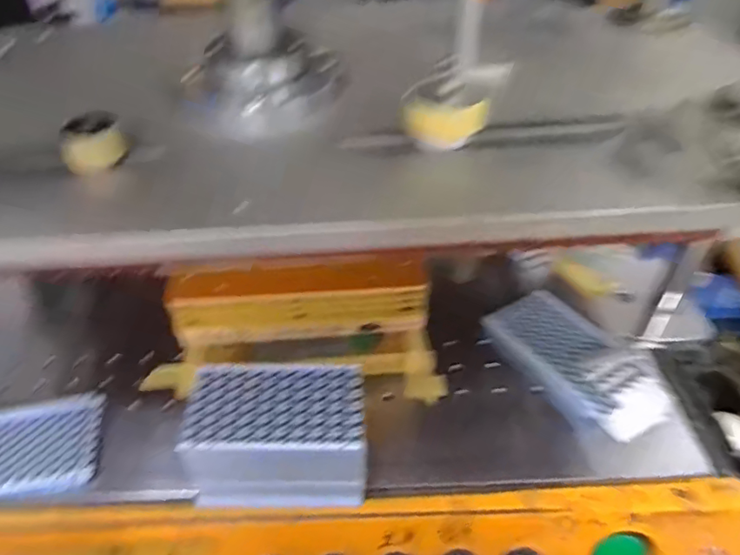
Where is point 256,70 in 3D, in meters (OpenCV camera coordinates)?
(-0.087, -0.157, 0.410)

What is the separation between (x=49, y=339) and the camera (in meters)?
0.71

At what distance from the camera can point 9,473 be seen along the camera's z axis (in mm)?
382

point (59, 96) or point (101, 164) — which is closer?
point (101, 164)

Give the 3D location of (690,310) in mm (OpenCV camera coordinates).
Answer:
(282, 30, 510)

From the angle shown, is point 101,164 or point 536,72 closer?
point 101,164

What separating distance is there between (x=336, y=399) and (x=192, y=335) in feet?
0.47

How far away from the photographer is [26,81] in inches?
20.71

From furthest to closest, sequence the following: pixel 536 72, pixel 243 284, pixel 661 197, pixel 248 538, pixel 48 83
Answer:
1. pixel 48 83
2. pixel 536 72
3. pixel 243 284
4. pixel 248 538
5. pixel 661 197

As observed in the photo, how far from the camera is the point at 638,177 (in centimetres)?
35.1

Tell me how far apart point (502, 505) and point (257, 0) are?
39.5 centimetres

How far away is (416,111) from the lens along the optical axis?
0.35m

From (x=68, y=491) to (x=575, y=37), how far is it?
0.57 metres

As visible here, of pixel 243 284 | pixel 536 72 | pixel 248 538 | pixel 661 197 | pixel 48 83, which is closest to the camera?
pixel 661 197

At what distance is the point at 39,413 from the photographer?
1.365 feet

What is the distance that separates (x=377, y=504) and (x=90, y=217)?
0.28 meters

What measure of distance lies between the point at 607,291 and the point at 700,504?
0.20 m

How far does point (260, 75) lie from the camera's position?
16.17 inches

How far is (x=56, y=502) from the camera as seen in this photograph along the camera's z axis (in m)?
0.38

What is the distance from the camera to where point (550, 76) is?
1.602 ft

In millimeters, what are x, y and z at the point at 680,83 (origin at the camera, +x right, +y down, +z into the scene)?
(242, -152, 451)

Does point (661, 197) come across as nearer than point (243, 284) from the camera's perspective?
Yes

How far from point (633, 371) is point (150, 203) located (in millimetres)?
386
